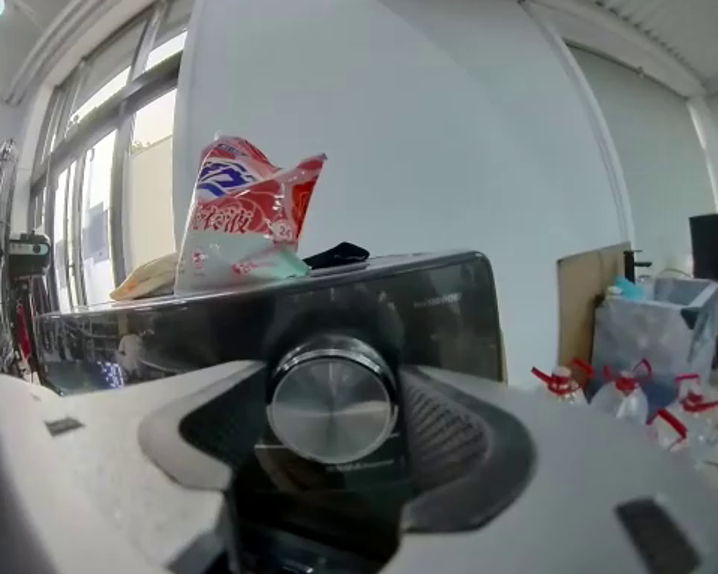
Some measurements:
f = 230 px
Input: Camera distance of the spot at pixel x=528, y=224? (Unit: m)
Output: It's roughly 0.833 metres from the lens.
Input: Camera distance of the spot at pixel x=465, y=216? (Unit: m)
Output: It's roughly 0.832 metres from the lens.
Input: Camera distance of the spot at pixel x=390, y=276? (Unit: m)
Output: It's roughly 0.125 metres from the lens.
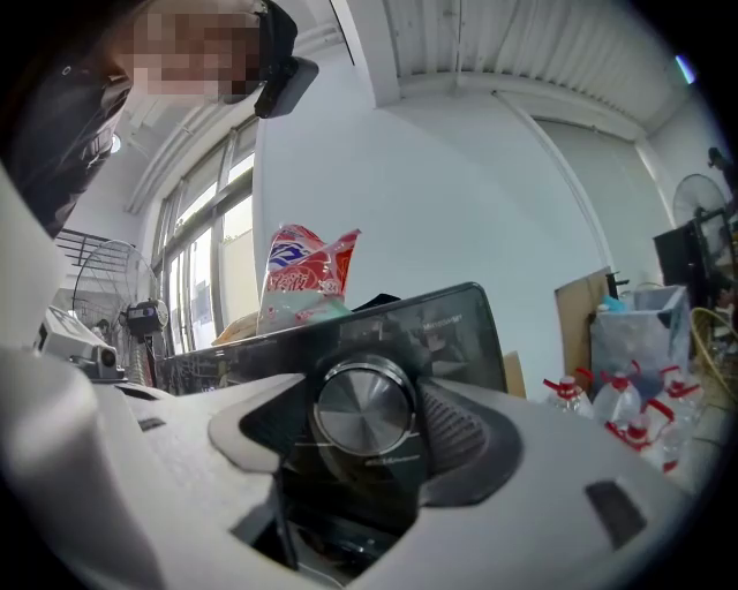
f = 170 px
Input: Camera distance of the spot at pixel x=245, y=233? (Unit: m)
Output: It's roughly 1.551 metres from the lens.
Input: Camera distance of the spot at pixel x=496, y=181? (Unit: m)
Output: It's roughly 0.764 metres from the lens.
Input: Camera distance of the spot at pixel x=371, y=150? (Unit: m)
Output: It's roughly 0.946 metres from the lens.
